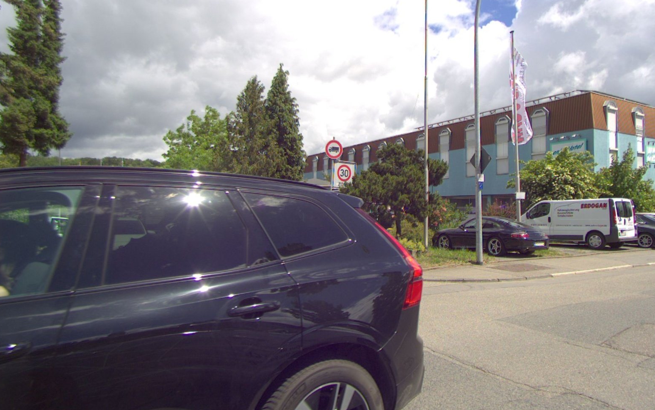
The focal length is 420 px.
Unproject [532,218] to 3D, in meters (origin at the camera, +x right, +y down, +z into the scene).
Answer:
(9.10, 0.55, 18.49)

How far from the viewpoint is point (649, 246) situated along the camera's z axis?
1679 cm

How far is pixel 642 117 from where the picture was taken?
38.3m

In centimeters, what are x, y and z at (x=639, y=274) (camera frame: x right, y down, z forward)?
(744, 160, 991)

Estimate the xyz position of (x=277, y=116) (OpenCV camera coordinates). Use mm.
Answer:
(-3809, -6419, 31330)

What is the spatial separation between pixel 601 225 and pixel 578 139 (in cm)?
2093

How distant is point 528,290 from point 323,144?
25.2 ft

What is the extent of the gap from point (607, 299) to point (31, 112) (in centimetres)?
2120

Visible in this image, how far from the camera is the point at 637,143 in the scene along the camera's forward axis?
3751 cm

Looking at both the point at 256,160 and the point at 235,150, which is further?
the point at 235,150

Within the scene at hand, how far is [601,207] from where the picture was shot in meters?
16.2

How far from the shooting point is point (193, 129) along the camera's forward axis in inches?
1654

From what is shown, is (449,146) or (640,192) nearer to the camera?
(640,192)

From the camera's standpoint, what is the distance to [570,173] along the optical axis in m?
24.8

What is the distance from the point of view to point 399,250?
2.52 metres

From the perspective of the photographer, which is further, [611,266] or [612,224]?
[612,224]

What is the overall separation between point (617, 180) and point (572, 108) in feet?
37.0

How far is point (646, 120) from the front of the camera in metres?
38.7

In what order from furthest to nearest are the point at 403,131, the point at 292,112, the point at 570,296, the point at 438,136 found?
the point at 403,131 > the point at 438,136 > the point at 292,112 > the point at 570,296

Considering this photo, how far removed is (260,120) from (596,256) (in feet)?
74.8

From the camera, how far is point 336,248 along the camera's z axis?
2.79 m

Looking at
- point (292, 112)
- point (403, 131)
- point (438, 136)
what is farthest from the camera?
point (403, 131)

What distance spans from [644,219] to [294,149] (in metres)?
21.2
